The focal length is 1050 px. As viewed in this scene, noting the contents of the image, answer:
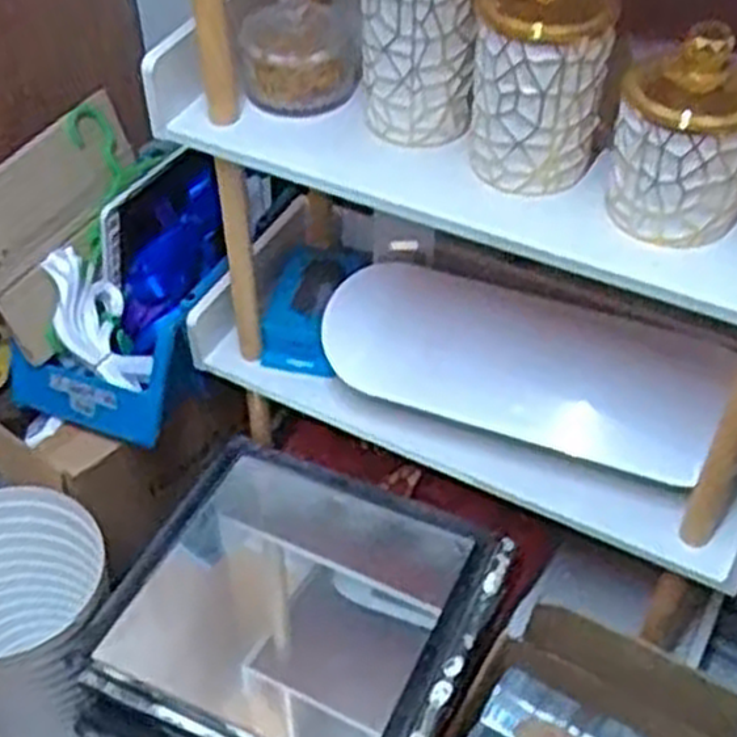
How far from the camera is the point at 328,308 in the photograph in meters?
1.14

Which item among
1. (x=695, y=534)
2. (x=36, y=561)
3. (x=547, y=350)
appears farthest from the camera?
(x=547, y=350)

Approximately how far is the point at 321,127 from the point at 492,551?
0.49 meters

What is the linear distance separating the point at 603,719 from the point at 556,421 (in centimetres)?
34.8

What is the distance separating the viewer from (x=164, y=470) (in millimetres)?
1287

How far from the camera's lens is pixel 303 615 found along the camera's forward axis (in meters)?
1.61

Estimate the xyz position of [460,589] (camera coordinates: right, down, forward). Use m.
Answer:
(0.098, 0.235, 1.132)

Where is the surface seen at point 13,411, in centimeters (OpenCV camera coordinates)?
(-43.3, 5.2, 126.7)

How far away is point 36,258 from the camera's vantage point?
121.9 centimetres

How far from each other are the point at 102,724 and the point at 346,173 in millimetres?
630

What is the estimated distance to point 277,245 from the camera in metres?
1.30

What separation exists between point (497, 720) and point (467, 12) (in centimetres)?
77.4

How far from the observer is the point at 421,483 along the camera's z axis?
1269 mm

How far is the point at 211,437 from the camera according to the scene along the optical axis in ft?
4.39

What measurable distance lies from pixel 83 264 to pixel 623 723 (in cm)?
82.1

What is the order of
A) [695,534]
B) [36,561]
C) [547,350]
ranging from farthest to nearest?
[547,350], [36,561], [695,534]

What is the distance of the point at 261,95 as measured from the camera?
1.00 m

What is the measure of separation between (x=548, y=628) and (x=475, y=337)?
34.2cm

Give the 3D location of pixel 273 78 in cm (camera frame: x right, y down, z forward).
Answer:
(-9.0, -27.5, 98.8)

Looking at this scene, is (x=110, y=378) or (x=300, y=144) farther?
(x=110, y=378)

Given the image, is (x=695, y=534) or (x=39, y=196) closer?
(x=695, y=534)

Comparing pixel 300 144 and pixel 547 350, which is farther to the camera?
pixel 547 350

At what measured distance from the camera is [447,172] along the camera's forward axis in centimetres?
96.1
